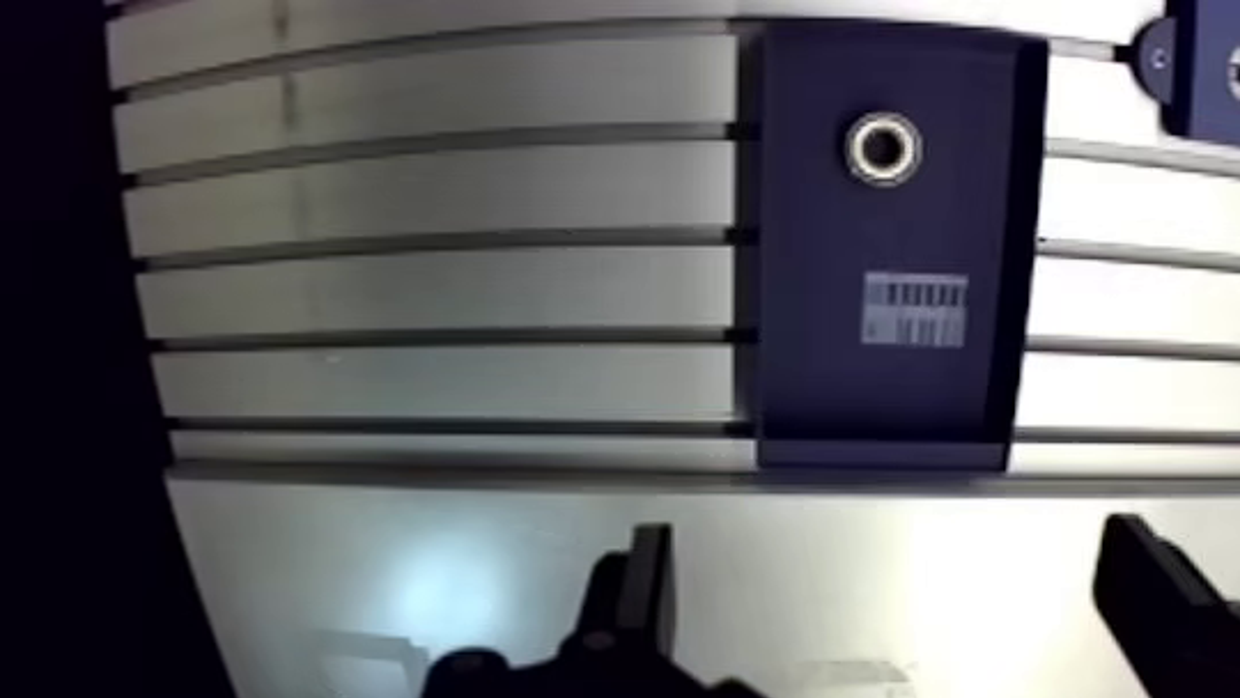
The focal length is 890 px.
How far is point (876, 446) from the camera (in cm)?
42.9
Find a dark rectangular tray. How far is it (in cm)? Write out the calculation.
Position in the image: (892, 368)
Edge pixels: (738, 242), (1034, 253)
Apparent size = √((1034 − 738)² + (253 − 242)²) = 296 px
Actual size ≈ 14.0 cm
Depth = focal length × actual size / apparent size = 890 × 14.0 / 296 = 42.1 cm
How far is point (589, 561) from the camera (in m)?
0.472
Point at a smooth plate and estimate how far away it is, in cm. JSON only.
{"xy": [754, 552], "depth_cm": 46.8}
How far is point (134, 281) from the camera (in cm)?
42.2
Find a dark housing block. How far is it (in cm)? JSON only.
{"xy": [1238, 74], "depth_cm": 36.3}
